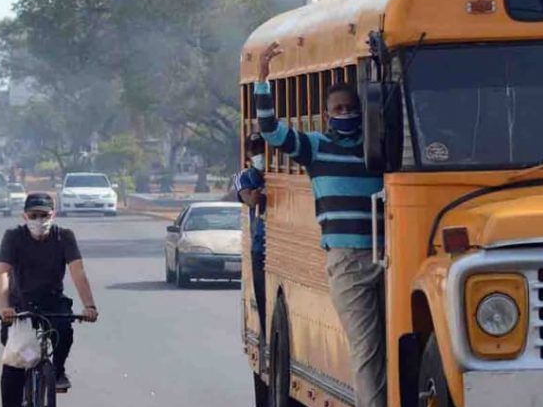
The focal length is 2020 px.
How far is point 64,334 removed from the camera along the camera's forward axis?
1251cm

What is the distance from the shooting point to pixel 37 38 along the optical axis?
71.9 meters

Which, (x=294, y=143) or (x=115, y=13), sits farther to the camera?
(x=115, y=13)

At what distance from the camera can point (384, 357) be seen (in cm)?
935

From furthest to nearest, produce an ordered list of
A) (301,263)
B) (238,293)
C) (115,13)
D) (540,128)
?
1. (115,13)
2. (238,293)
3. (301,263)
4. (540,128)

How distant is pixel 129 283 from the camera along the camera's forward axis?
109 ft

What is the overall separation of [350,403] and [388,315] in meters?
1.10

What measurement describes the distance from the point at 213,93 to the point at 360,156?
51866mm

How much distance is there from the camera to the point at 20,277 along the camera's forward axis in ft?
41.0

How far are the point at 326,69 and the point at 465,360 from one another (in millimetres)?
3218

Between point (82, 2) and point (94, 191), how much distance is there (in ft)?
23.5

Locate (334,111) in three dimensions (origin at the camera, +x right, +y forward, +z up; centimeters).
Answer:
(30, 959, 44)

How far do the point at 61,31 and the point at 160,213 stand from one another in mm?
7085

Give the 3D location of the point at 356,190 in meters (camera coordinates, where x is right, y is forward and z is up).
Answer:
(0.40, 9.46, 0.06)

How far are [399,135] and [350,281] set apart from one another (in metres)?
0.99

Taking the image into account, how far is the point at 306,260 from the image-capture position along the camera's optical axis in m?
11.2

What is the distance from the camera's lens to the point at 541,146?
868cm

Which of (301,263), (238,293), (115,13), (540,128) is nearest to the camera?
(540,128)

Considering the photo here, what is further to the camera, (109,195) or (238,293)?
(109,195)

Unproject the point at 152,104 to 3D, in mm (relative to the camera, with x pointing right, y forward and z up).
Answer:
(-3755, 63808, 3125)

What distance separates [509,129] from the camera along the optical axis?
8721mm

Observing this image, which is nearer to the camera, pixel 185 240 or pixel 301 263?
pixel 301 263

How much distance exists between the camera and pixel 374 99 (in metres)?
8.57
